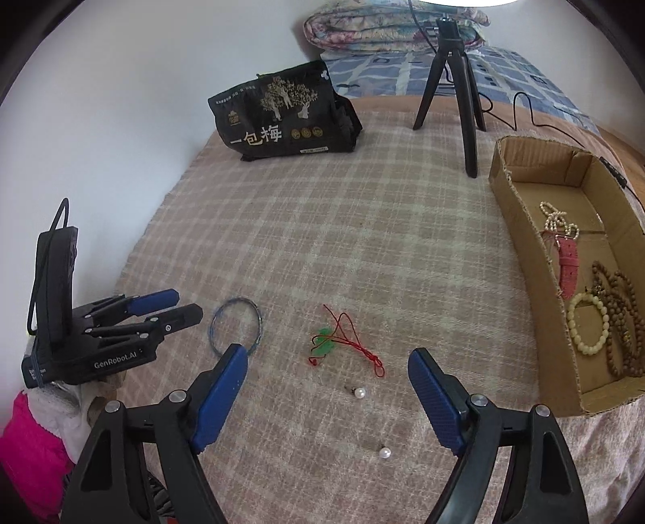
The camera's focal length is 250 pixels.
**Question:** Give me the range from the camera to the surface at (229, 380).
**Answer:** 90 mm.

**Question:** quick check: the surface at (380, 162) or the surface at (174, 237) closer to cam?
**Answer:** The surface at (380, 162).

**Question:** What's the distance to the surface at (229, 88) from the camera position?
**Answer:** 525 mm.

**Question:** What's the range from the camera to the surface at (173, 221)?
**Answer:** 399 mm.

